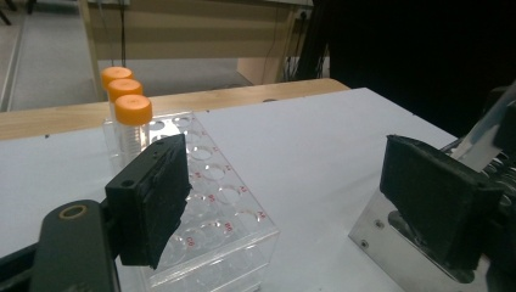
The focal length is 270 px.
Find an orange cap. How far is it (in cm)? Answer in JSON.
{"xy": [133, 106], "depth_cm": 15.5}
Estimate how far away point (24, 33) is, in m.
2.317
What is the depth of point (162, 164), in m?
0.075
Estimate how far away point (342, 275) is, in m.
0.224
